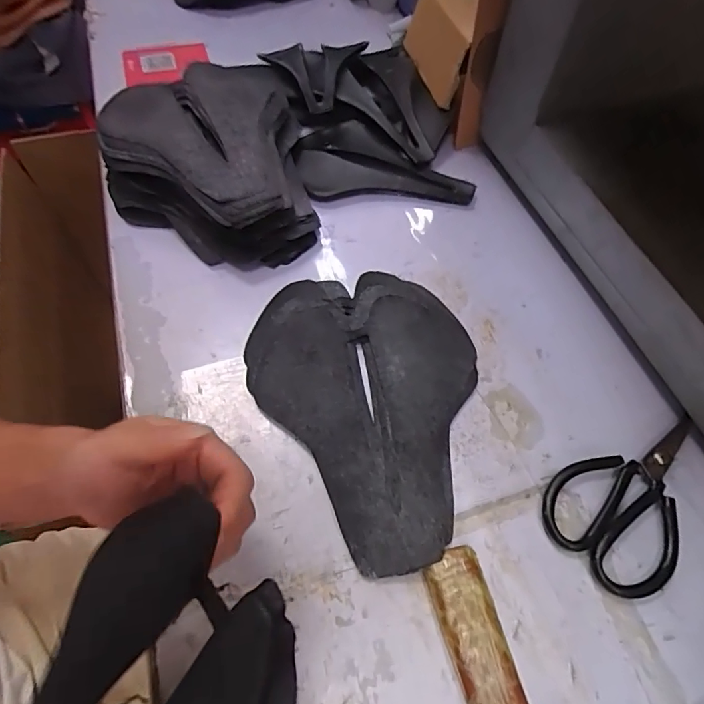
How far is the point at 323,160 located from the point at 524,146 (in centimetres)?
22.8

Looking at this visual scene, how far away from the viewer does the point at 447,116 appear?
59.5 cm

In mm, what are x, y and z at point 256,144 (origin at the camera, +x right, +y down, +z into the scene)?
(-104, -226, 517)

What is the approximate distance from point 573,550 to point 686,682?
0.337 ft

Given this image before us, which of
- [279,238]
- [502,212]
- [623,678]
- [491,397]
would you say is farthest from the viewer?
[502,212]

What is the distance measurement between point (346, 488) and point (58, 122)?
1.259 m

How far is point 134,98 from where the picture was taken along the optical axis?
0.549m

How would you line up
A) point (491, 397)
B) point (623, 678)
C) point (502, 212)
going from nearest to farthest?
point (623, 678)
point (491, 397)
point (502, 212)

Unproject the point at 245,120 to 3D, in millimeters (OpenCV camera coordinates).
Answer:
(-119, -261, 533)

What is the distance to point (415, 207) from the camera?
552mm

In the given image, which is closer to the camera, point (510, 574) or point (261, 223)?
point (510, 574)

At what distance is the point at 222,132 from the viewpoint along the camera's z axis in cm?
52.2

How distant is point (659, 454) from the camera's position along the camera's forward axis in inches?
15.56

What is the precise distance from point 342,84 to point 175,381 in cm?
45.5

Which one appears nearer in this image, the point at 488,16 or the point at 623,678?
the point at 623,678

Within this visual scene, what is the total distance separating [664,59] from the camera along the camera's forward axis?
0.501m

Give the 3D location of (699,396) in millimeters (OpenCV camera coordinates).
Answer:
(286, 36, 389)

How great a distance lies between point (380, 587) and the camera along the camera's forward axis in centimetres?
35.1

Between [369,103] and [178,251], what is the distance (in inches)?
12.28

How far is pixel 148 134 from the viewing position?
503 mm

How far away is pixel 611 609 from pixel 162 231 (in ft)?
1.793

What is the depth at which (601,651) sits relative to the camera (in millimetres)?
334
